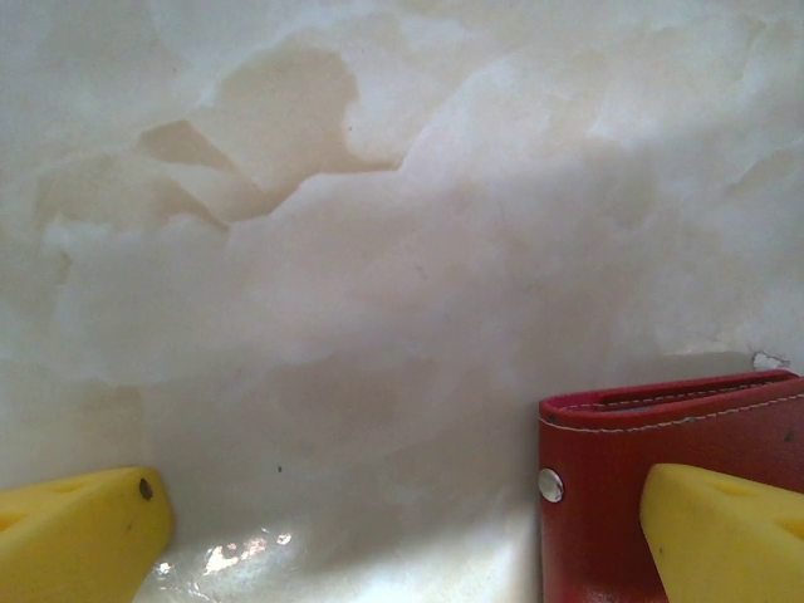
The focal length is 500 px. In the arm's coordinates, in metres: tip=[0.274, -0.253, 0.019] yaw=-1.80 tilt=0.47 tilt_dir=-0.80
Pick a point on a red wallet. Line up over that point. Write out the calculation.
Red wallet: at (738, 423)
Where the gripper would land: (387, 469)
Error right in the image ≈ 0.068 m
Error up in the image ≈ 0.011 m
Image right, in the arm's axes = (cos(yaw), sin(yaw)) = (cos(-1.80), sin(-1.80)) = (-0.227, -0.974)
Image up, in the arm's axes = (-sin(yaw), cos(yaw)) = (0.974, -0.227)
Move = error right × image right + error up × image up = 0.068 × (-0.227, -0.974) + 0.011 × (0.974, -0.227) = (-0.005, -0.069) m
Goal = tip + move = (0.274, -0.253) + (-0.005, -0.069) = (0.269, -0.322) m
Length of the move = √((-0.005)² + (-0.069)²) = 0.069 m
Lined up before moving (within 0.02 m)? 0.069 ≥ 0.02, so no
